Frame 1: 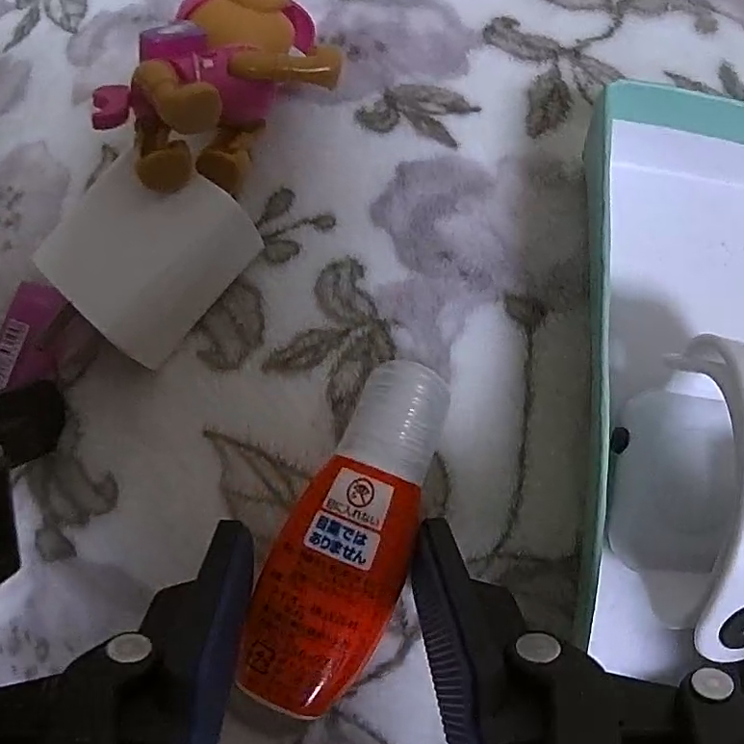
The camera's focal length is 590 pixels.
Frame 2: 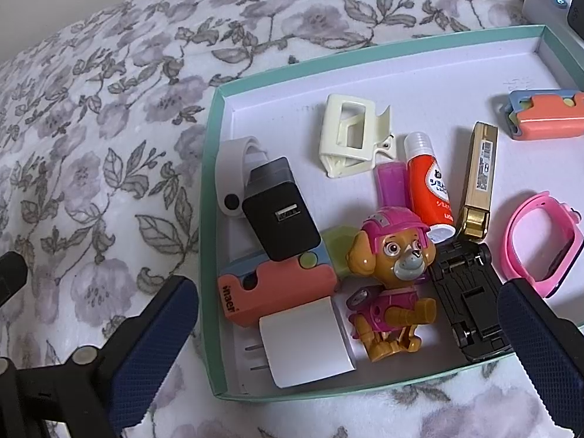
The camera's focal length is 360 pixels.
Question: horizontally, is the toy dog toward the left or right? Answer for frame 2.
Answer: right

